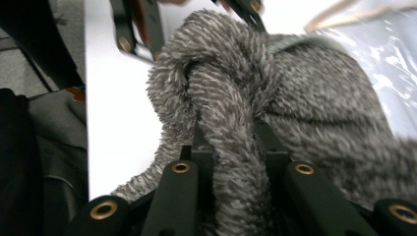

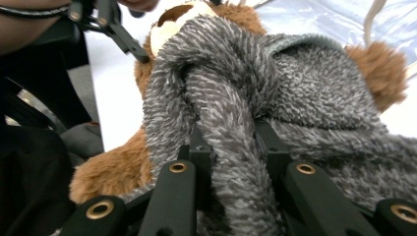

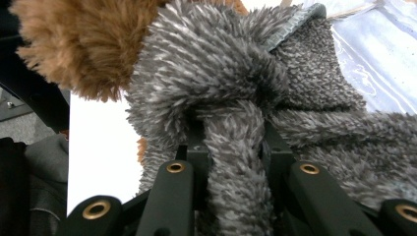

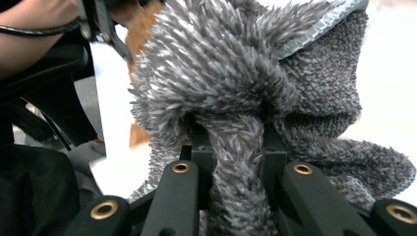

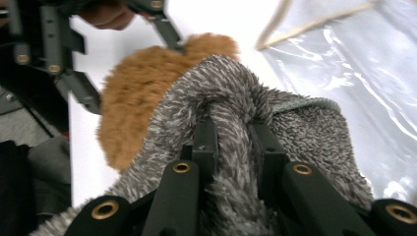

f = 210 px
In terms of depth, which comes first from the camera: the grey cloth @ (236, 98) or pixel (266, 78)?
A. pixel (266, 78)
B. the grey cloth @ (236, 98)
B.
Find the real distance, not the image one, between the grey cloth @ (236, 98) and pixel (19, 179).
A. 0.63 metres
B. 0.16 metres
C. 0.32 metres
C.
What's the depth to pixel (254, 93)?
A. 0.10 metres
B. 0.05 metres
A.
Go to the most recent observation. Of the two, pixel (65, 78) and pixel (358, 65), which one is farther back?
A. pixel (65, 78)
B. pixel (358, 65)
B.
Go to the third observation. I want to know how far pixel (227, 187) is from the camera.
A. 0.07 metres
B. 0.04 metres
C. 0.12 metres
A.
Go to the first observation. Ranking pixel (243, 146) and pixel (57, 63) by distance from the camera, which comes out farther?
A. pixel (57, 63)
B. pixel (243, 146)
A.
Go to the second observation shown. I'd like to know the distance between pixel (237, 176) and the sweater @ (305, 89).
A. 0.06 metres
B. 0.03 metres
A.
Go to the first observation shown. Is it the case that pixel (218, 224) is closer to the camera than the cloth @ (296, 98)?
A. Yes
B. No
A.
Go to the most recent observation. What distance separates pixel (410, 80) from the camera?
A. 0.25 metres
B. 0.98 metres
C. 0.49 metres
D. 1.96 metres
A.
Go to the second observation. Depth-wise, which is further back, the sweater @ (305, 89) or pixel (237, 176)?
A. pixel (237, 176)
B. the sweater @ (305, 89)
B.
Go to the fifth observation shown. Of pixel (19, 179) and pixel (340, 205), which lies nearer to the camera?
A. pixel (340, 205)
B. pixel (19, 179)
A.
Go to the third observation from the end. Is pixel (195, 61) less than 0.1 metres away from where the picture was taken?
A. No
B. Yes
B.
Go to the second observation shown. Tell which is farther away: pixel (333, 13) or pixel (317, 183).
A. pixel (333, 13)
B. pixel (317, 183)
A.
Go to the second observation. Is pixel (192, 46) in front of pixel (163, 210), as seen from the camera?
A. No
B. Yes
A.
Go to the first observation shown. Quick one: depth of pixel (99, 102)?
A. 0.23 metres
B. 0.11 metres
A.
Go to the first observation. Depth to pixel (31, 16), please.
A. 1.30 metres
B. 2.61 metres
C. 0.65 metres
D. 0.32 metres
D.
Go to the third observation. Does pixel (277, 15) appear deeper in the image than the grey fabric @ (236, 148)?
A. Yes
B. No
A.
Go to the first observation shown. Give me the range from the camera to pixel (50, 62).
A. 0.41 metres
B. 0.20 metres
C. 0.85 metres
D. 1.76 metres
A.
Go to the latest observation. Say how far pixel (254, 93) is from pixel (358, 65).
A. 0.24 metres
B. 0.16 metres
A.
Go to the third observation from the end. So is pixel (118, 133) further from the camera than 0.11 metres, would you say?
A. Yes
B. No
A.
